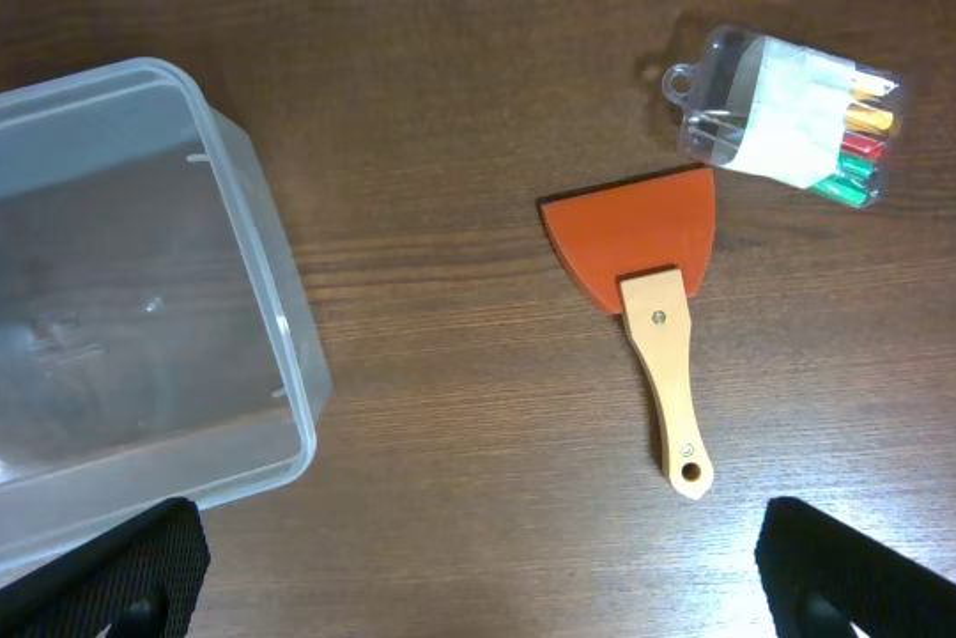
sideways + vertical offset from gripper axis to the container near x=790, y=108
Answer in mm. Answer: The gripper should go 163 millimetres right and 46 millimetres up.
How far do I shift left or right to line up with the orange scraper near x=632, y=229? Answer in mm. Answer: Estimate: 90 millimetres right.
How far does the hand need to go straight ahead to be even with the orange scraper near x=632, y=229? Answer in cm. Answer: Estimated 24.7 centimetres.
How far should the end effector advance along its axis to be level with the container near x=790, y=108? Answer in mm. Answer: Estimated 244 millimetres.
